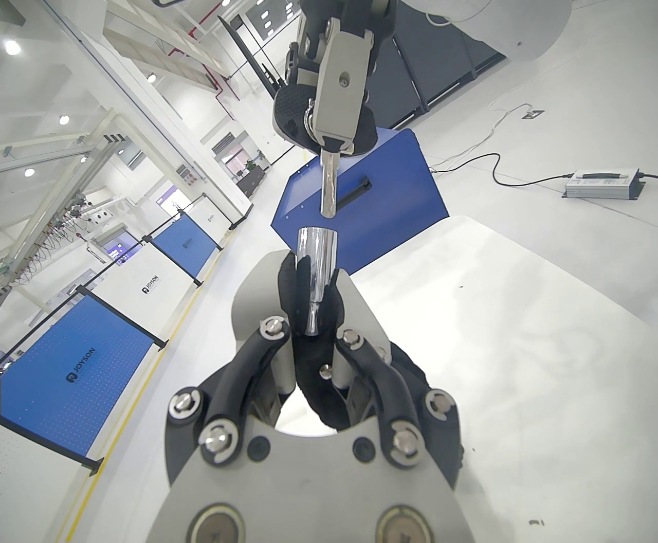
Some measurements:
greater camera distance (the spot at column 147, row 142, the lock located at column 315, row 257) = spot at column 147, row 142
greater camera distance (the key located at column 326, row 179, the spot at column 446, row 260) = spot at column 446, row 260
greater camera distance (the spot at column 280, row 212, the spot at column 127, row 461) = spot at column 127, row 461
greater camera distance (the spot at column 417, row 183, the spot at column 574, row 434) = spot at column 417, row 183
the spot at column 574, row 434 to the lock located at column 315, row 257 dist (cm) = 31.3
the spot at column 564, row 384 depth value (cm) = 24.4
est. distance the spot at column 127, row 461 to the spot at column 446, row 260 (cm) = 259.0
